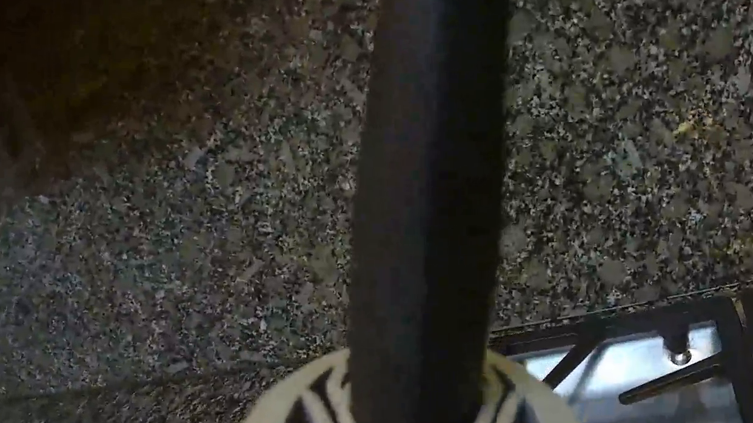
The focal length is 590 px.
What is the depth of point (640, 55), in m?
0.412
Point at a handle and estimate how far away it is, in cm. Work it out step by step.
Location: (432, 141)
Endpoints: (367, 101), (502, 110)
Size in the image = √((502 - 367)² + (110 - 101)²) = 135 px
True size ≈ 1.8 cm
Distance from the camera = focal length · true size / size in the image = 590 · 1.8 / 135 = 7.9 cm
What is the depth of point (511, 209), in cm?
47.3
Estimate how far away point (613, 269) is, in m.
0.465
